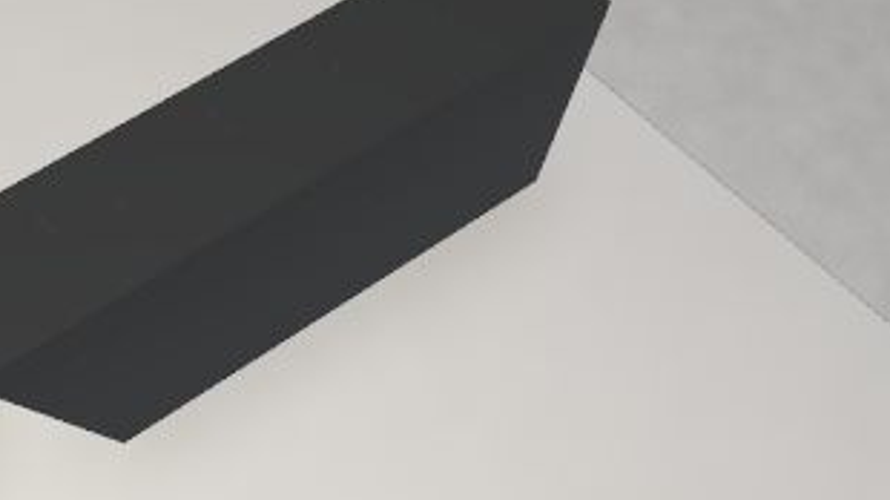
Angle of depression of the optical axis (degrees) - 71 deg
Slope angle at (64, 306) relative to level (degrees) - 1 deg
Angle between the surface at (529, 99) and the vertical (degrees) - 0 deg
